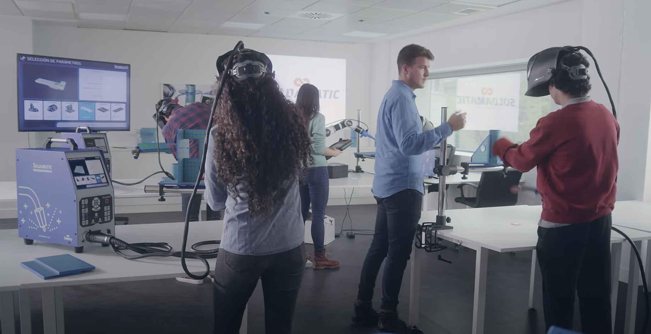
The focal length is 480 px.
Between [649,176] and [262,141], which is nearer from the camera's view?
[262,141]

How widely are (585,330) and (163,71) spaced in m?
6.28

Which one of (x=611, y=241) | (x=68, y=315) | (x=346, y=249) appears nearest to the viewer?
(x=611, y=241)

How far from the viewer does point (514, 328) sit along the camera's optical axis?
278cm

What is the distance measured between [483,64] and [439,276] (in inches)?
126

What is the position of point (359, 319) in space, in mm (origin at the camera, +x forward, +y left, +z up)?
(2738, -195, -873)

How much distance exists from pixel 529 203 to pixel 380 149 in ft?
10.9

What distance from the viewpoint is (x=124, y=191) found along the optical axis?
3227 millimetres

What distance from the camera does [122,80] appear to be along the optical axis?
4.28m

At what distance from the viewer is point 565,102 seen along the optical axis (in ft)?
6.08

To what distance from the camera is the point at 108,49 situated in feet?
21.5

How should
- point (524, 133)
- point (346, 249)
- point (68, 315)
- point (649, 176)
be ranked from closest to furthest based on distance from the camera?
point (68, 315) < point (649, 176) < point (346, 249) < point (524, 133)

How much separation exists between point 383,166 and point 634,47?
2.44m

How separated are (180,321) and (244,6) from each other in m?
3.59

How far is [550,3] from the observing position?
4.88 meters

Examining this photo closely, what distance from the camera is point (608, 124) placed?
1814 mm

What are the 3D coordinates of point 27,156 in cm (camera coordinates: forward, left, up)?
(184, 114, 4)

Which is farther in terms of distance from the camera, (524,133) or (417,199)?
(524,133)

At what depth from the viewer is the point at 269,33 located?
273 inches

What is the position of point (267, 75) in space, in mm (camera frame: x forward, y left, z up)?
(1392, 170, 265)

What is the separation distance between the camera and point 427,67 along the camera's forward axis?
8.11ft

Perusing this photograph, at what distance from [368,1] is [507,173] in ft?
7.28

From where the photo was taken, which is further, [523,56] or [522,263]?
[523,56]
